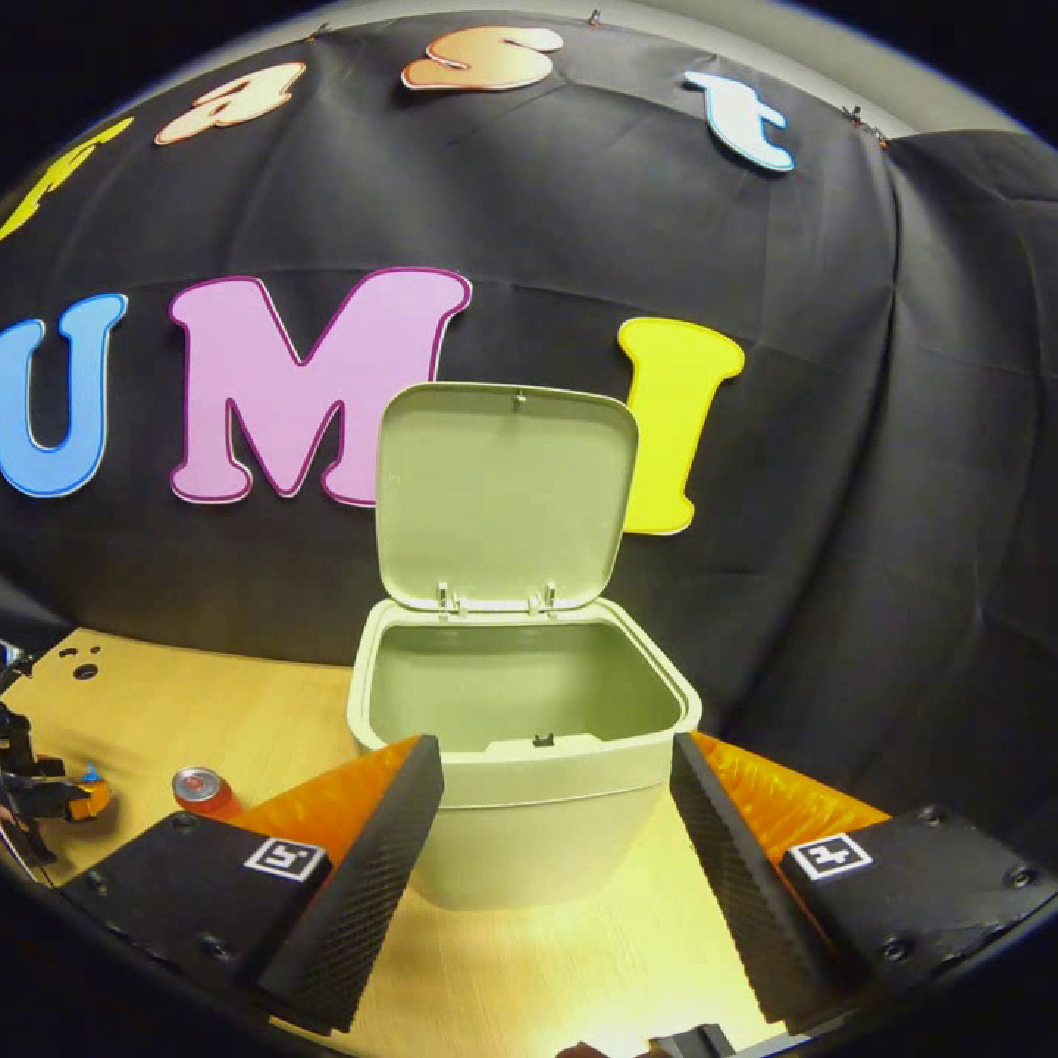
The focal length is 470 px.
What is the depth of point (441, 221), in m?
0.37
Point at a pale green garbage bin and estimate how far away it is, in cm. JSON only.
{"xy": [512, 666], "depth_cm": 42.0}
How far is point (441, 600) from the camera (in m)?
0.36
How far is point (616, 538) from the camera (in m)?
0.38
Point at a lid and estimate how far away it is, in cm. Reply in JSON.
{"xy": [504, 457], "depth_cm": 32.6}
